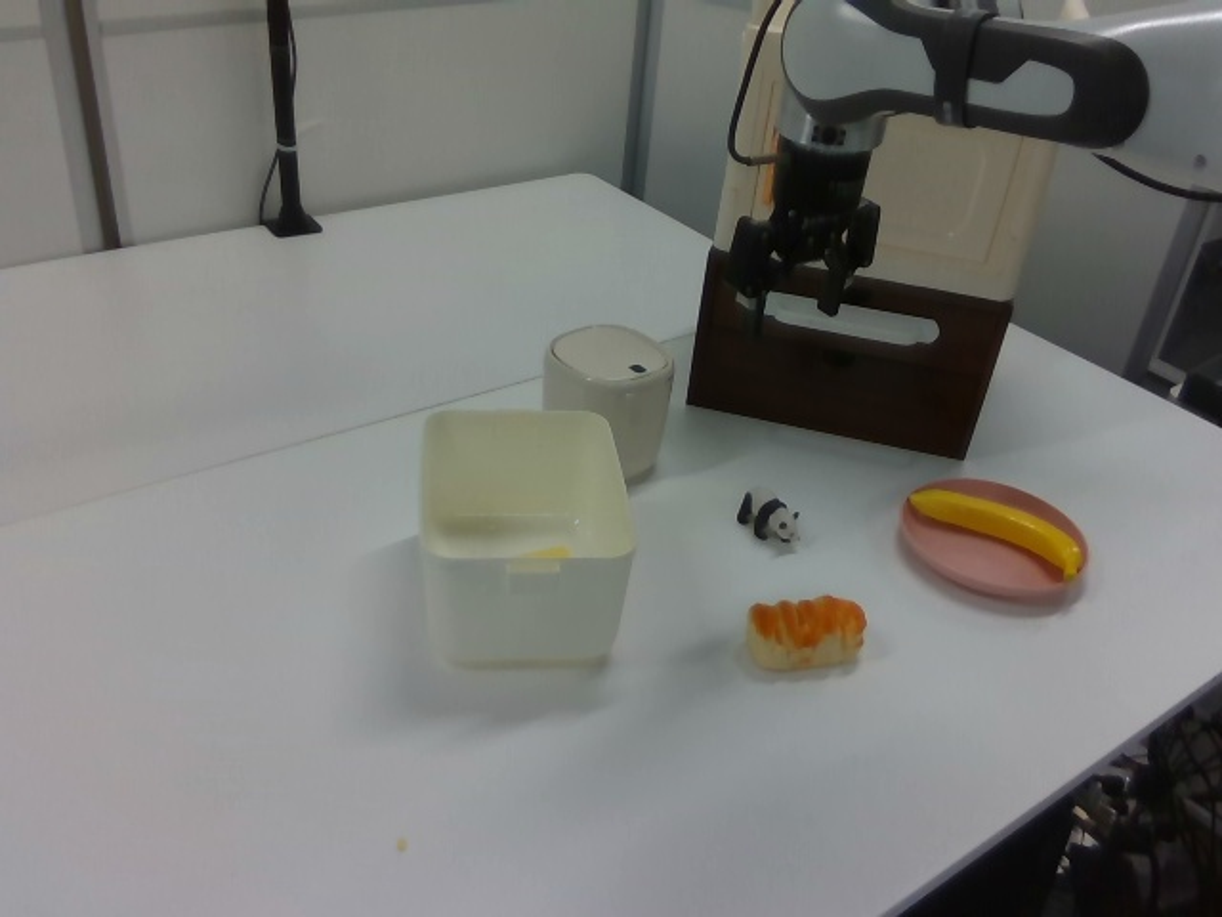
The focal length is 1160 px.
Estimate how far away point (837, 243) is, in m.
0.995
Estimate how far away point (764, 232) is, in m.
0.949
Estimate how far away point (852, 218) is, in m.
1.002
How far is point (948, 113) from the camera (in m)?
0.717
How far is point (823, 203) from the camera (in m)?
0.941
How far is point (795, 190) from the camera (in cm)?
94.4
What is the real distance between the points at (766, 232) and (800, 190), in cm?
4.3
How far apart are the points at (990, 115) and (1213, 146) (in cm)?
12.4
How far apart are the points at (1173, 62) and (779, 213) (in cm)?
36.9
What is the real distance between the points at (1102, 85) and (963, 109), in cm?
8.5
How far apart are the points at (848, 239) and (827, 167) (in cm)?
12.9
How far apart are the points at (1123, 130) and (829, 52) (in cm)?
19.4
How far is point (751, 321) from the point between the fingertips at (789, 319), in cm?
5.4
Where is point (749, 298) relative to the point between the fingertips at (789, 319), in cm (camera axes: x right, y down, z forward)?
-4.2, -1.2, -4.9
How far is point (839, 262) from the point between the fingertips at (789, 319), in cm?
6.7
